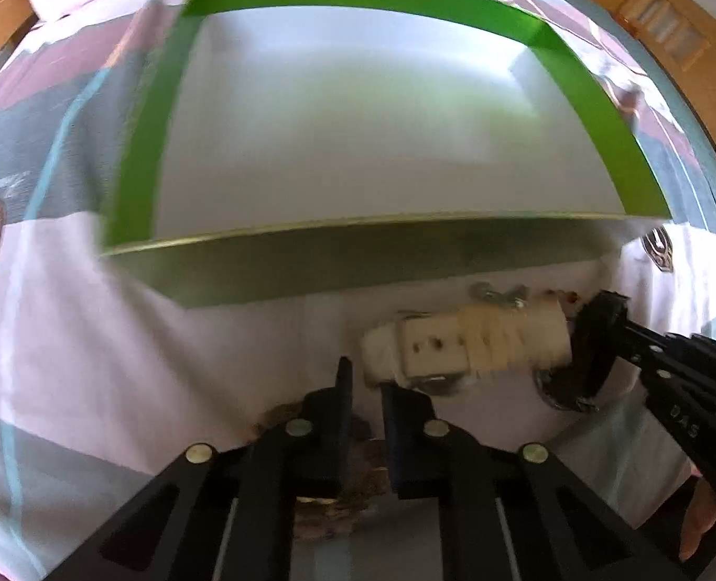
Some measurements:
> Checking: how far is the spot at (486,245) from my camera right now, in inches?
Approximately 4.7 in
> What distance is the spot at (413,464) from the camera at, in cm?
Approximately 7.0 cm
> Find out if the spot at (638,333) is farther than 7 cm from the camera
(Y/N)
Y
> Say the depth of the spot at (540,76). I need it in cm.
Approximately 20.3 cm
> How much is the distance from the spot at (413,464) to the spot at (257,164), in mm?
Approximately 159 mm
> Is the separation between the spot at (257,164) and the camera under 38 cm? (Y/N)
Y
